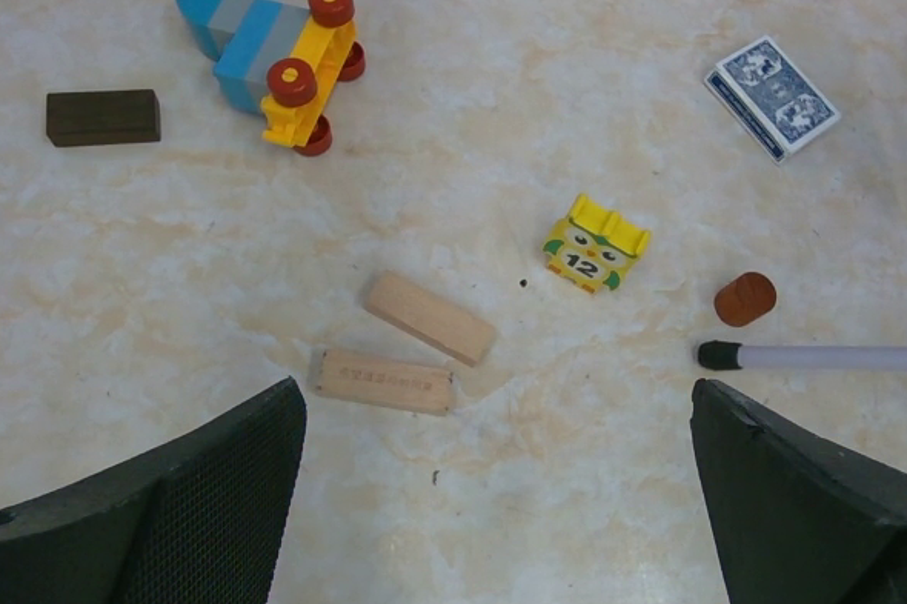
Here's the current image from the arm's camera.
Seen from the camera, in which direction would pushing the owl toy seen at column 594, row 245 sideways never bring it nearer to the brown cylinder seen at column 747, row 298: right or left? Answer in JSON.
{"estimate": "left"}
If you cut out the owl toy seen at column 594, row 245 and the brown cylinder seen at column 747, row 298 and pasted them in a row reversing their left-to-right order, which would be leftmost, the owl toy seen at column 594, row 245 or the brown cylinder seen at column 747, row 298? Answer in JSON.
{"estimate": "the brown cylinder"}
